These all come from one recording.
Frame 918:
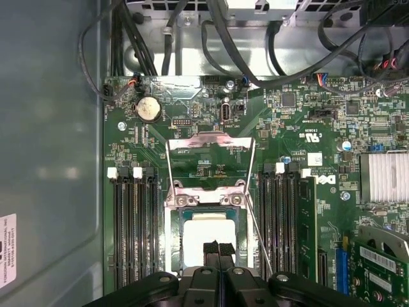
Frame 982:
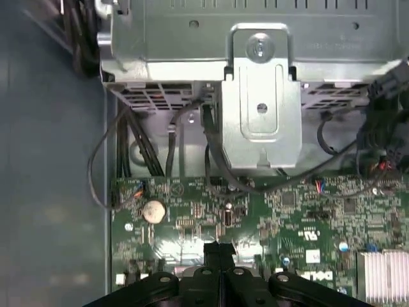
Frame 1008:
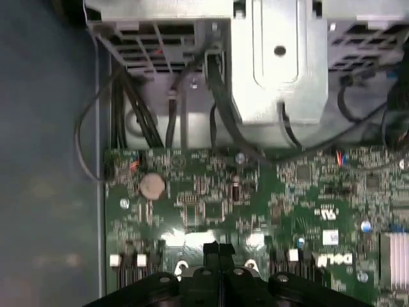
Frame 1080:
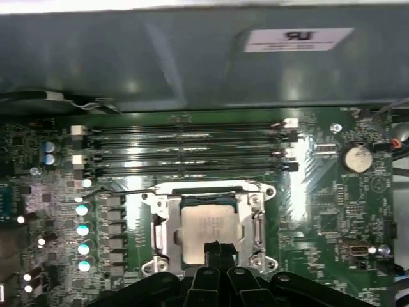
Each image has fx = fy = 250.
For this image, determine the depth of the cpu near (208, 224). roughly 18.6 centimetres
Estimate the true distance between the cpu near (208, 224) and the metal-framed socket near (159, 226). roughly 3.7 centimetres
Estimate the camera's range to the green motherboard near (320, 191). roughly 19.4 centimetres
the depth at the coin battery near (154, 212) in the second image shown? roughly 22.7 centimetres
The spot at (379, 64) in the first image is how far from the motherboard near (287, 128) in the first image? roughly 10.2 centimetres
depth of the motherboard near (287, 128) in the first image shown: roughly 22.6 centimetres
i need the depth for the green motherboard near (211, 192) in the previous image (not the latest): roughly 20.9 centimetres
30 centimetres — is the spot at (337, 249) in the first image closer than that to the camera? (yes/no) yes
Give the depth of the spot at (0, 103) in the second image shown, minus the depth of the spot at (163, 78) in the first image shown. -11.6 centimetres
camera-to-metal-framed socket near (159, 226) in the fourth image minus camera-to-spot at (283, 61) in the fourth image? roughly 8.8 centimetres
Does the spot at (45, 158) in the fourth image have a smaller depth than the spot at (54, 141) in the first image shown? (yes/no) no
